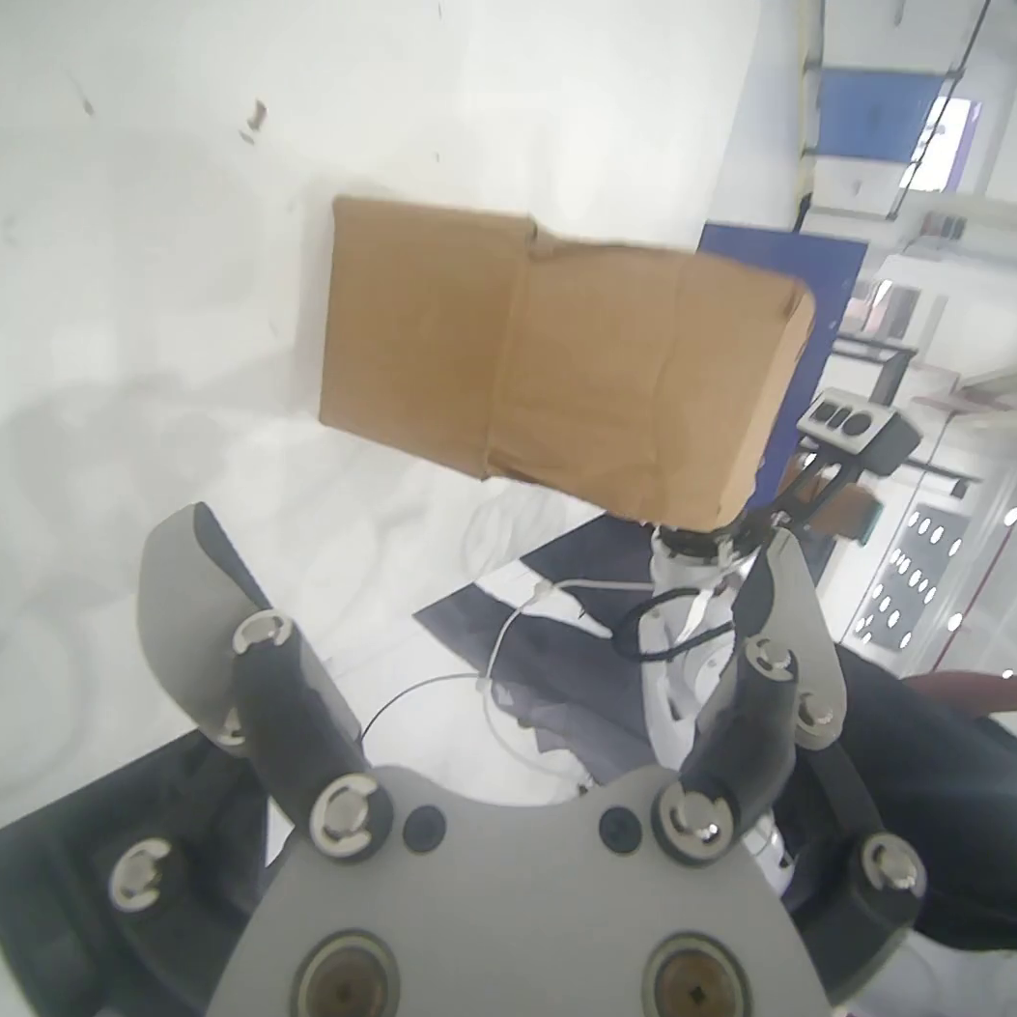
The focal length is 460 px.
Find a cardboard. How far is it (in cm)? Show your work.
Location: (484, 345)
Edges: (529, 479), (577, 243)
Size in the image = sqrt((577 - 529)**2 + (479 - 243)**2) = 241 px
Physical size ~ 6.6 cm
Distance = focal length * physical size / size in the image = 460 * 6.6 / 241 = 12.6 cm
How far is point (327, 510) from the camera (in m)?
0.199
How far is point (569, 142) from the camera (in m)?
0.261
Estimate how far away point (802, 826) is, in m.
0.073
